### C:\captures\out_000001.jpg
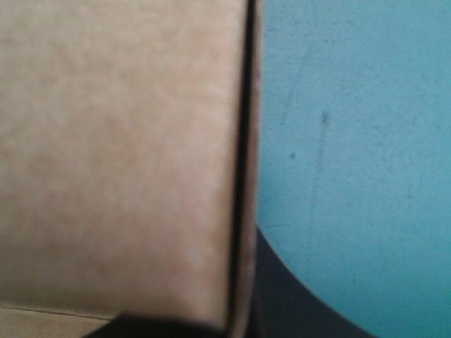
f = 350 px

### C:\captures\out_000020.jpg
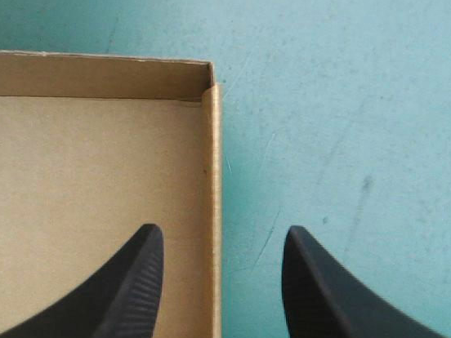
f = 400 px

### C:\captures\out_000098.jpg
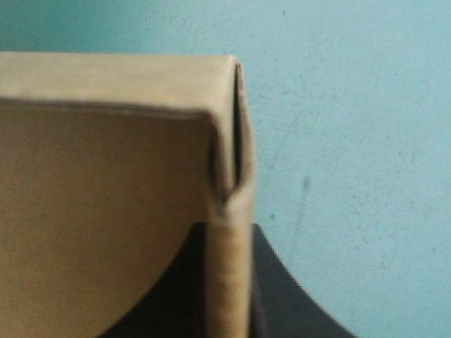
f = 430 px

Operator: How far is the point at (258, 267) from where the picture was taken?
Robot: Around 95 millimetres.
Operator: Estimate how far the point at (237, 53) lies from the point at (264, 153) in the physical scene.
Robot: Best guess: 86 millimetres.
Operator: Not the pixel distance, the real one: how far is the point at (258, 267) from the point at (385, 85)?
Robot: approx 308 millimetres
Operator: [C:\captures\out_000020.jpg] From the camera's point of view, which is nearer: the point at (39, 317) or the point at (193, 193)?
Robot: The point at (39, 317) sits closer.
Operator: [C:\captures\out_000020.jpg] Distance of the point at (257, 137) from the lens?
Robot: Approximately 268 millimetres.
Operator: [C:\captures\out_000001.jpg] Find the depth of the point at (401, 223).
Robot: I'd estimate 267 millimetres.
